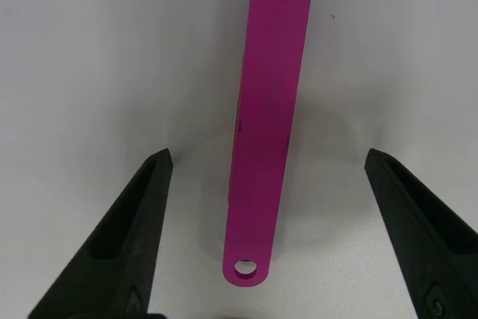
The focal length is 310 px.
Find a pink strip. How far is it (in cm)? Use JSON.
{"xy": [277, 16], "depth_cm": 10.2}
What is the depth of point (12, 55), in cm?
11.9
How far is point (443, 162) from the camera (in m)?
0.13
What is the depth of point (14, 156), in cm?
13.0
